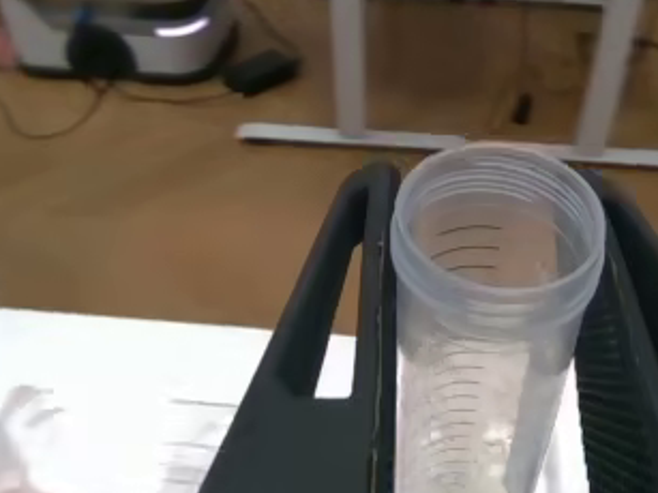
1. What's the camera depth reading for the spot at (386, 82)? Report lengths in feet. Return JSON.
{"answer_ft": 6.6}
2. Can you tell how far the spot at (652, 20) is from the camera? Report lengths in feet. Return JSON.
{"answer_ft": 7.4}
3. How distant is the spot at (485, 118) from the spot at (603, 54)? Report lengths in feet. Return JSON.
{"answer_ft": 1.5}
4. Between the spot at (39, 7) and the spot at (386, 82), how far is it? Report lengths in feet. Return JSON.
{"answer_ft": 3.2}
5. Could you figure out which of the spot at (603, 54) and the spot at (91, 163) is farther away? Return JSON.
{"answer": "spot at (91, 163)"}
6. What's the range from the camera to the spot at (440, 24)? Report lengths in feet. Return JSON.
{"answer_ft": 7.5}
7. If I drew a straight line from the spot at (91, 163) to the spot at (652, 20), how long would it be? Report lengths in feet. Return JSON.
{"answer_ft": 6.0}
